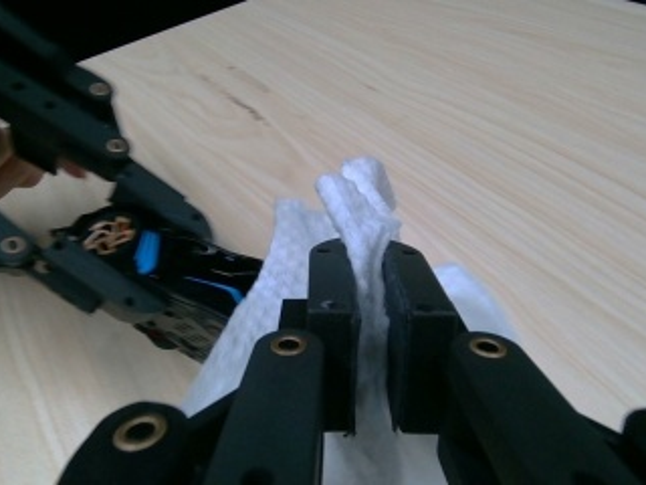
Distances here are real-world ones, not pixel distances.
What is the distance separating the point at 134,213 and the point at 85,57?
40.9 cm

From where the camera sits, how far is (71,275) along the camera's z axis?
131 mm

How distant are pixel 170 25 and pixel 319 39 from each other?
20.5 cm

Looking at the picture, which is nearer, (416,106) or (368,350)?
(368,350)

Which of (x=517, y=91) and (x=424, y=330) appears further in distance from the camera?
(x=517, y=91)

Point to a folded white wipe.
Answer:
[356, 203]

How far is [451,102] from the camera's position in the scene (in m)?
0.30

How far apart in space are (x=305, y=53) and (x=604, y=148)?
23.2cm

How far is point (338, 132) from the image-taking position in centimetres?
28.7

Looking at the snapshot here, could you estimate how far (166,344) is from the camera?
186mm

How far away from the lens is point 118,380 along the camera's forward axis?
0.18m

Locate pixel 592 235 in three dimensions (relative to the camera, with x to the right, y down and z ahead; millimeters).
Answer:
(131, -3, 213)

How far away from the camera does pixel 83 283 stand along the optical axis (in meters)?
0.13

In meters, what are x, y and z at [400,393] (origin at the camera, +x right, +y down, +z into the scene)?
(0.014, 0.026, 0.077)

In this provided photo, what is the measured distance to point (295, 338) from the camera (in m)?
0.07

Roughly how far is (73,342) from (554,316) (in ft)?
0.69

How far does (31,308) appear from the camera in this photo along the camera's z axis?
0.692 feet

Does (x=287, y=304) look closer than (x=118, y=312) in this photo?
Yes
